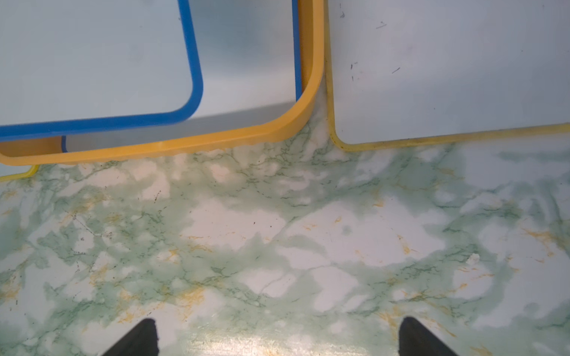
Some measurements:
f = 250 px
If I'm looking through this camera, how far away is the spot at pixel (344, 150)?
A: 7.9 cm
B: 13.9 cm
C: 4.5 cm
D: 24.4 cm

D

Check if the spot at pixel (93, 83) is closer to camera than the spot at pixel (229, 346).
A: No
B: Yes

B

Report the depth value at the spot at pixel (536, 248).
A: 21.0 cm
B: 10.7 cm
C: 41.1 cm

A

